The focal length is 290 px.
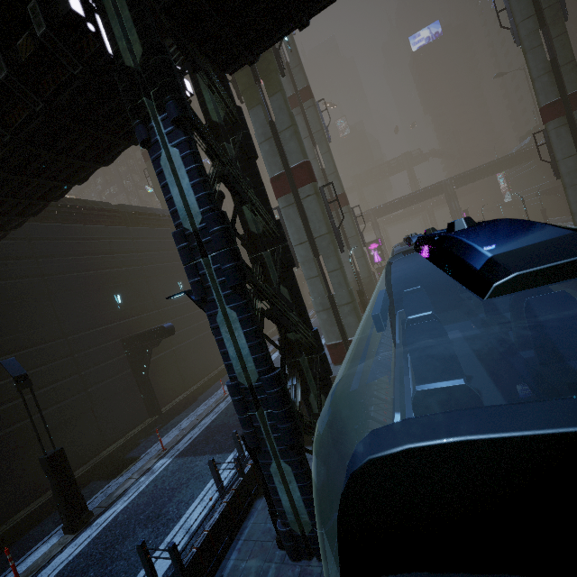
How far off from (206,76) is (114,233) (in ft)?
49.8

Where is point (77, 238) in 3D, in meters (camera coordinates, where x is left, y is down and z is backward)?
(11.89, -2.83, -16.30)

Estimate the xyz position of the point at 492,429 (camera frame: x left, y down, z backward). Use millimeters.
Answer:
(-517, 357, -730)

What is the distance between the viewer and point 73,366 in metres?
14.2

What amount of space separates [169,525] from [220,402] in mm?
7889

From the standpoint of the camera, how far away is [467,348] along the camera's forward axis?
4965 mm

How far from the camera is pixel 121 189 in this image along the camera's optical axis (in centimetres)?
5672

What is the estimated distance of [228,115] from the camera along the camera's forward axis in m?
7.13

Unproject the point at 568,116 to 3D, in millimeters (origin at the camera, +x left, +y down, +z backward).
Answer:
(-17541, -10762, -18078)

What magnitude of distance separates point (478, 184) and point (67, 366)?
9400 centimetres

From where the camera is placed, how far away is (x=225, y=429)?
12125 mm

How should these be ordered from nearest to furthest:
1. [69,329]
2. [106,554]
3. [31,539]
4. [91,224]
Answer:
[106,554], [31,539], [69,329], [91,224]

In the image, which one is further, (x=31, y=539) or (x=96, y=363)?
(x=96, y=363)

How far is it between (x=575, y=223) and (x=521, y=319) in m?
23.0

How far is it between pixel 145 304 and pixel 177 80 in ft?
55.2

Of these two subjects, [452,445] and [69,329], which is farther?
[69,329]

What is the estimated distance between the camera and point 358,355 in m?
14.5

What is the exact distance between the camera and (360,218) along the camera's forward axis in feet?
186

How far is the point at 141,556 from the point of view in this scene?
560 centimetres

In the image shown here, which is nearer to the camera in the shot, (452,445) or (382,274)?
(452,445)

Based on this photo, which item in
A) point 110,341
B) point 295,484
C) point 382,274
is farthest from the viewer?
point 382,274

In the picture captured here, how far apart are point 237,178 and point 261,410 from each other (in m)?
4.72

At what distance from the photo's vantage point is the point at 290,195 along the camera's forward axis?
1441 centimetres
